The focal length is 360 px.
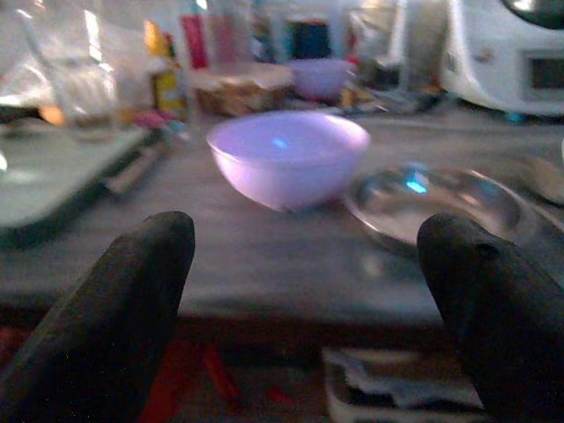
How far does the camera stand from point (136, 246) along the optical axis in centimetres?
7.3

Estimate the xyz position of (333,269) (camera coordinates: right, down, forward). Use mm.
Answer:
(31, 36, 225)

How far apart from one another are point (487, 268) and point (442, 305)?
22 millimetres

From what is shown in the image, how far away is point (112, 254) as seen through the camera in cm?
7.0

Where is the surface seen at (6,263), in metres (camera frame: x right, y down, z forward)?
(-0.188, 0.035, 0.242)

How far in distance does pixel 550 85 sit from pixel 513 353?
1.785 feet

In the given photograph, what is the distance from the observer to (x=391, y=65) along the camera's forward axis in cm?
57.3

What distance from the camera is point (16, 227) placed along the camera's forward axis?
260 millimetres

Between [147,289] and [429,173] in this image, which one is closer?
[147,289]

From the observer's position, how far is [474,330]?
0.244ft

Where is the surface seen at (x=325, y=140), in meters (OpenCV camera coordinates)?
(0.037, -0.064, 0.323)

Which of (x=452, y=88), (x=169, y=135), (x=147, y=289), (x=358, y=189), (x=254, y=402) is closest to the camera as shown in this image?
(x=147, y=289)

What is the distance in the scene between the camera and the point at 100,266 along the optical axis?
67mm

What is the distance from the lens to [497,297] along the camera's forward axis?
0.218ft

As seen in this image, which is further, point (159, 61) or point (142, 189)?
point (159, 61)

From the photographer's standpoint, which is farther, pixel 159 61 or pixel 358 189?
pixel 159 61

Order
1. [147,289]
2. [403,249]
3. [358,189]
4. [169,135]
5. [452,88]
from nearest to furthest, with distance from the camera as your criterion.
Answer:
[147,289], [403,249], [358,189], [169,135], [452,88]

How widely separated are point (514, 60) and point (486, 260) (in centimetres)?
53.2

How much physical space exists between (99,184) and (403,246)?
27.4cm

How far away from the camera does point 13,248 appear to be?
10.13 inches

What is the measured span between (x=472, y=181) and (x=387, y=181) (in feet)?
0.213

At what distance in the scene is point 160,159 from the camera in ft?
1.266

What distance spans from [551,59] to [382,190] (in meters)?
0.383
